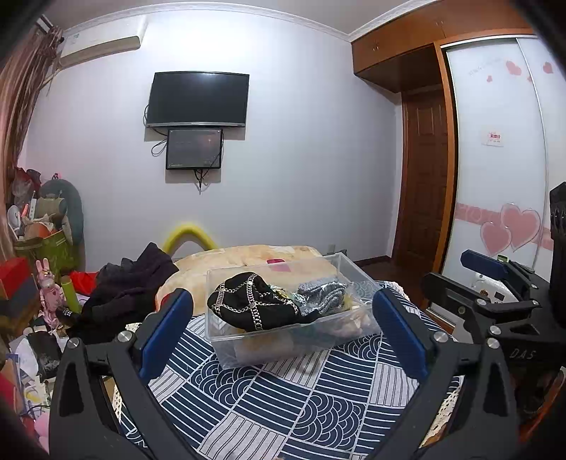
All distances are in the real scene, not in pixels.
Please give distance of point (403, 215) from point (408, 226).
0.13 meters
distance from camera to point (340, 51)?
1.54 meters
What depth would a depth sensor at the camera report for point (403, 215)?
2.06 meters
